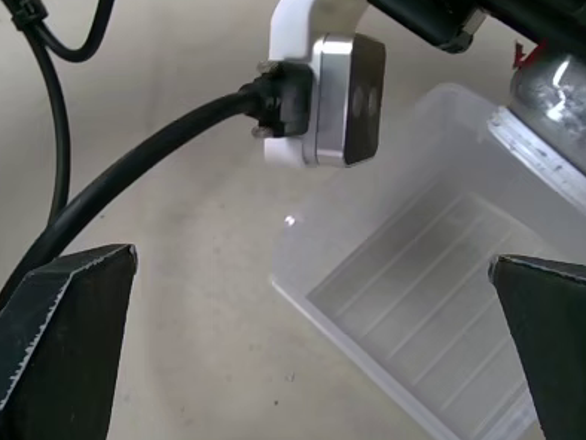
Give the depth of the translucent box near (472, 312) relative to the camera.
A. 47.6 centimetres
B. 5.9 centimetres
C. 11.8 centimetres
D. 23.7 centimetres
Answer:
D. 23.7 centimetres
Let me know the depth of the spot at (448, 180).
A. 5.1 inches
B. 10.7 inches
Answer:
B. 10.7 inches
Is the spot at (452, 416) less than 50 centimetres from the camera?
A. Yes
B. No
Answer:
A. Yes
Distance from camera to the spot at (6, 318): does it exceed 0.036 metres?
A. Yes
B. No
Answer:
A. Yes
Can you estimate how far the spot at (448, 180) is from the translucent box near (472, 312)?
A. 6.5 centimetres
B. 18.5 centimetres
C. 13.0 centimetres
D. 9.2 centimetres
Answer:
A. 6.5 centimetres
